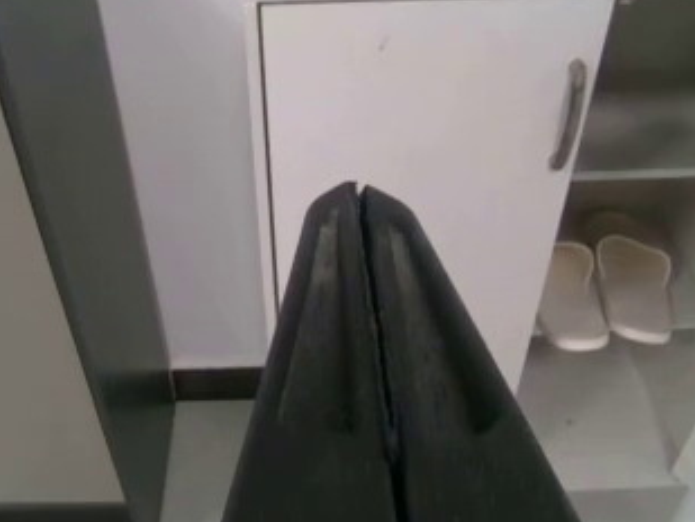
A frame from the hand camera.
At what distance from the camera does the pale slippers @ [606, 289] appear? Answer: 96.3 cm
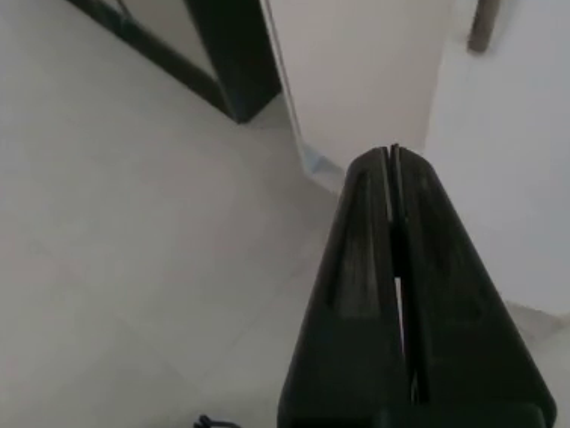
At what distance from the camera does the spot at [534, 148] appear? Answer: 43.2 cm
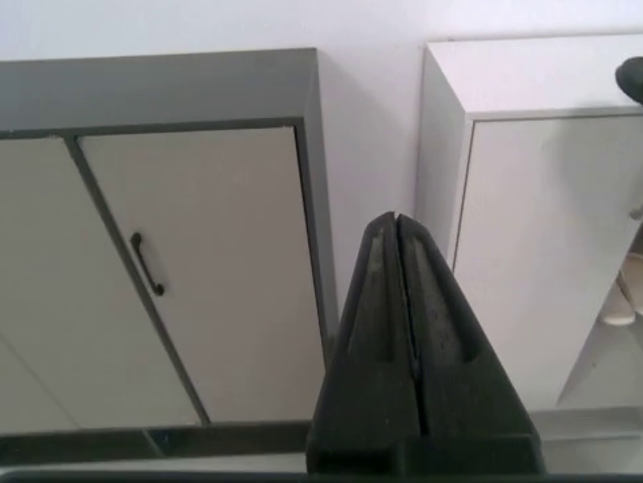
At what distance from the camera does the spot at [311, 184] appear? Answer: 58.9 cm
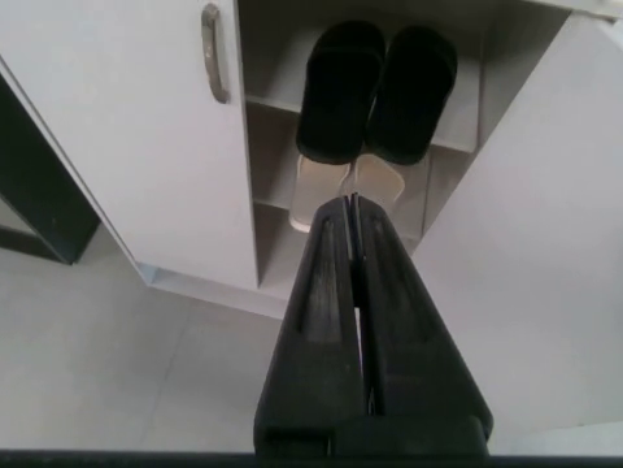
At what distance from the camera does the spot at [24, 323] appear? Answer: 107.6 cm
